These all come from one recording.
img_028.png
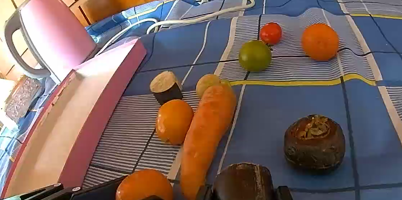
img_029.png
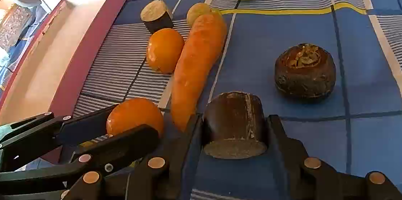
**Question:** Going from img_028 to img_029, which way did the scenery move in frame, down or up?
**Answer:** Up.

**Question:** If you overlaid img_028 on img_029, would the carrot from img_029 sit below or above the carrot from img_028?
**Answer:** Above.

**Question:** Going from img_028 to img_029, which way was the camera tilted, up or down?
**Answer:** Down.

